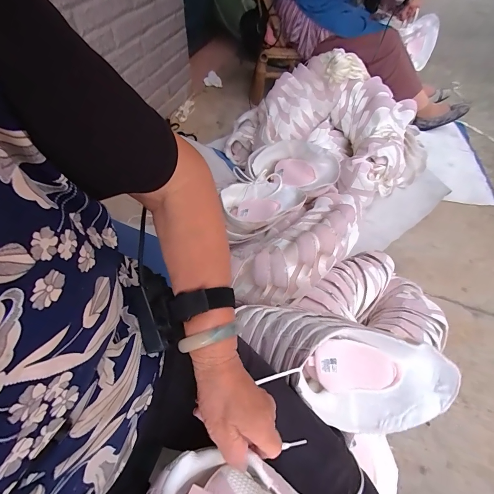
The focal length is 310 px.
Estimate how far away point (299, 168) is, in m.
0.725
